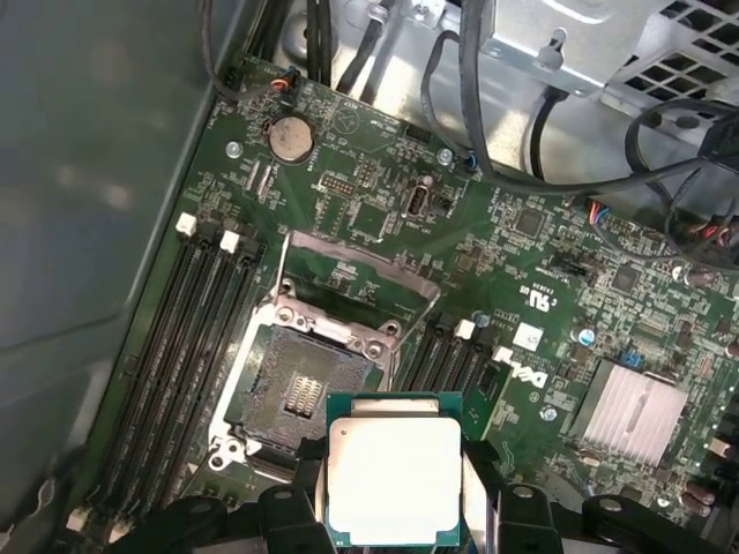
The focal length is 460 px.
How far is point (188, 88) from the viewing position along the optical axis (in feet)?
0.629

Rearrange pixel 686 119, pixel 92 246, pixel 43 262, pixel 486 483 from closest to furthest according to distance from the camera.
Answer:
pixel 486 483 → pixel 43 262 → pixel 92 246 → pixel 686 119

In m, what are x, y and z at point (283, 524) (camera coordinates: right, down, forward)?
(-0.018, 0.049, 0.092)

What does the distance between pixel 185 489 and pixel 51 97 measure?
0.627 ft

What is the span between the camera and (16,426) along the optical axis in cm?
16.5

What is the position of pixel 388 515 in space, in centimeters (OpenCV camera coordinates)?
(0.6, 7.4, 14.5)

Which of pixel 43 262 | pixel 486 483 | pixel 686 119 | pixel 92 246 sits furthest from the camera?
pixel 686 119

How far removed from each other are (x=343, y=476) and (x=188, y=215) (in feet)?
0.428

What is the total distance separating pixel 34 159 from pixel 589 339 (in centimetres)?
24.0

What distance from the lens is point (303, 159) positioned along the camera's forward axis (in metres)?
0.219

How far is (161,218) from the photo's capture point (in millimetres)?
213

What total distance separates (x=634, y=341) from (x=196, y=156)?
0.241 m

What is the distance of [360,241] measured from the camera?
0.226 m

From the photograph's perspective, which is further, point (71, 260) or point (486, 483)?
point (71, 260)

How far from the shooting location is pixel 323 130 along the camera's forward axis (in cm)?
22.1

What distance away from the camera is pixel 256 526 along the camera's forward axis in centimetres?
10.0

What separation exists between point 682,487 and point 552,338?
113 mm

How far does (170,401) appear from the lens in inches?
8.76

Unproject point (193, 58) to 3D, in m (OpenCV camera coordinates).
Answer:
(-0.072, -0.092, 0.184)

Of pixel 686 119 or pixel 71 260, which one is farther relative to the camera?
pixel 686 119

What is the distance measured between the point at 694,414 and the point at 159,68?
0.303m

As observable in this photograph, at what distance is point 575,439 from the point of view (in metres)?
0.240

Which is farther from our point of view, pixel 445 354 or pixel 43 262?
pixel 445 354
